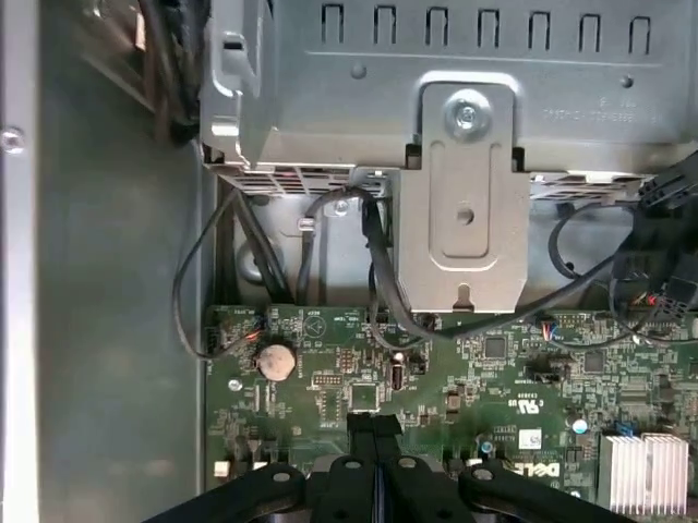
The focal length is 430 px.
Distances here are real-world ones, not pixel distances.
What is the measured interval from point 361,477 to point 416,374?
14.8 centimetres

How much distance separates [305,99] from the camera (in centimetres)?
15.9

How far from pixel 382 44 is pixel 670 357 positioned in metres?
0.242

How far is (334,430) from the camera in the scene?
0.813 ft

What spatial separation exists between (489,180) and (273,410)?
17.2 centimetres

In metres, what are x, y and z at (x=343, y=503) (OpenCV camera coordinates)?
(-0.001, 0.050, 0.091)

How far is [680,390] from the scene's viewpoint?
0.253 metres

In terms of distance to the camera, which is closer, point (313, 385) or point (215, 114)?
point (215, 114)

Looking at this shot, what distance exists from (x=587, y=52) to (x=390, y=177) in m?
0.087

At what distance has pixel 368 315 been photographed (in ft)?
0.803

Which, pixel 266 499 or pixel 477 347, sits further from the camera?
pixel 477 347

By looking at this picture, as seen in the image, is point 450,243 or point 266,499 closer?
point 266,499

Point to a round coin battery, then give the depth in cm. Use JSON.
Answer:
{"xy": [275, 360], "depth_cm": 23.9}

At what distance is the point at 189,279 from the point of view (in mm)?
223

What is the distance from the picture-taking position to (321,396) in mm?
247

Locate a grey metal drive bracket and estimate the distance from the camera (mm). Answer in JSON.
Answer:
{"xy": [462, 218], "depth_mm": 161}

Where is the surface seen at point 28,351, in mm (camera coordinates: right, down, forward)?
(-70, 19, 94)

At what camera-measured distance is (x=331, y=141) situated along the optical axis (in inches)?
6.31

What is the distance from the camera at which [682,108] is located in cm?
16.3
